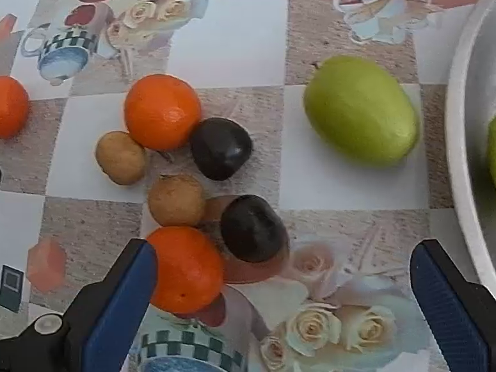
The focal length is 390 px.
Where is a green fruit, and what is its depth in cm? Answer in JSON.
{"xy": [355, 104], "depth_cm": 14.3}
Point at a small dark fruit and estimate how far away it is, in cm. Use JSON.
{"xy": [220, 144], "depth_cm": 16.2}
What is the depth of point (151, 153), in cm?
18.6
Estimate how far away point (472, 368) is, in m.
0.068
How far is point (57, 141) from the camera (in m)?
0.200
